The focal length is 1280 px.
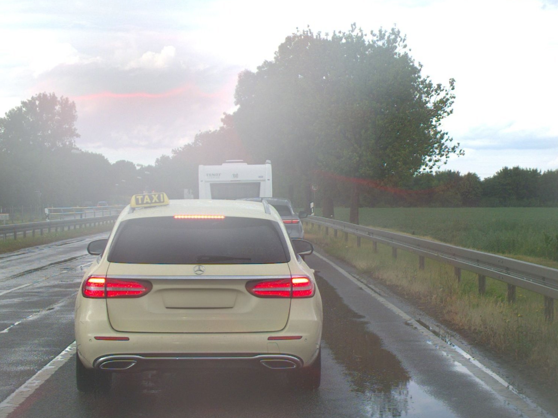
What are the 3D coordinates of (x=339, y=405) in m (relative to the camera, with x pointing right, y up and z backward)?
(0.43, -1.38, -9.07)

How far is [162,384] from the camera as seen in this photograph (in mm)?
8601

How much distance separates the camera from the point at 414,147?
71918 mm

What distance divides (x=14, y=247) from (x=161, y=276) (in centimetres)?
3231

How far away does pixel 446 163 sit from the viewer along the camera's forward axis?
70.2 metres

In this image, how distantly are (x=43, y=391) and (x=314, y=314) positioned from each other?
2481mm

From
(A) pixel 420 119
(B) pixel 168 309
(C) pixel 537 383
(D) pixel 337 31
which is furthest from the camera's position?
(D) pixel 337 31

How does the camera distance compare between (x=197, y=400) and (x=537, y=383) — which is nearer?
(x=197, y=400)

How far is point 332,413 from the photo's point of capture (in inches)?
347

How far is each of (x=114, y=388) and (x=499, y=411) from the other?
2.67 m

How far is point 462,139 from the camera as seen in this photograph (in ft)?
228

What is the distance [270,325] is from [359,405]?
2.88 feet

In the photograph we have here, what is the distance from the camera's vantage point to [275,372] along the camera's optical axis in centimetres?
867

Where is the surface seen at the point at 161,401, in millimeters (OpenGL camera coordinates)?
(-792, -1297, -8680)

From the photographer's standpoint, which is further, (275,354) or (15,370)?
(15,370)

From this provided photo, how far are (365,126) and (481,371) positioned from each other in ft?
183

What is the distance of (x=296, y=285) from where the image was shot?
872 cm

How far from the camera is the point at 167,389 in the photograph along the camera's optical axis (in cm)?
862

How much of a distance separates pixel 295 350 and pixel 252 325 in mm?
338

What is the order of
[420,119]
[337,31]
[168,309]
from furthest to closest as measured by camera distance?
[337,31] → [420,119] → [168,309]

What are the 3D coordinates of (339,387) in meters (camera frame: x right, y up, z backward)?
(0.47, -1.38, -9.98)

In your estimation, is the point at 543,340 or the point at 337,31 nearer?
the point at 543,340

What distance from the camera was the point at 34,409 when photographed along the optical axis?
8975mm
